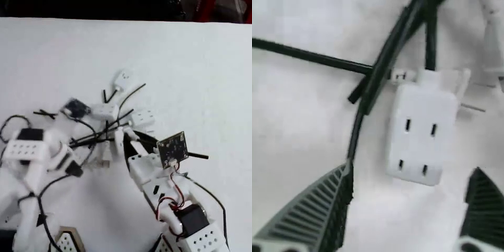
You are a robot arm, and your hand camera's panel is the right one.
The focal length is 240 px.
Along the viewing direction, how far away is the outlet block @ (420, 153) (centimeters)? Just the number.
11.5
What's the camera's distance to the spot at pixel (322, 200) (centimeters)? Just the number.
9.4
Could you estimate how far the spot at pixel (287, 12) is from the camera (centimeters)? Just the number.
11.7
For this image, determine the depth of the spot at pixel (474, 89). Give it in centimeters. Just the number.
13.0
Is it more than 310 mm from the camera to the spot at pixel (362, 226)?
no
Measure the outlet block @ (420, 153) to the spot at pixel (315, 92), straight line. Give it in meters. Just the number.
0.065
